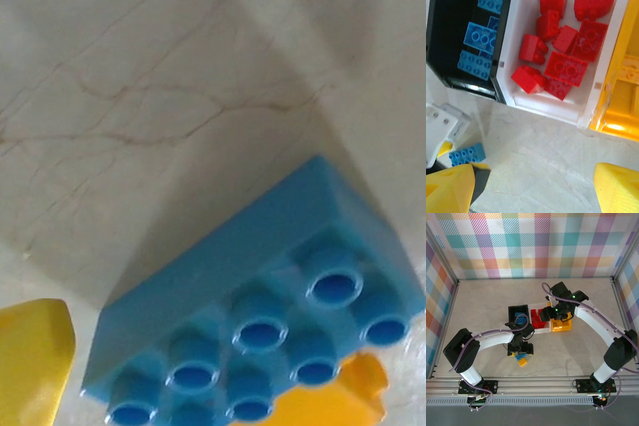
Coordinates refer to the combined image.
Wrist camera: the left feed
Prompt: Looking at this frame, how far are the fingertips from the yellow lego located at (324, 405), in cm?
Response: 3.2 cm.

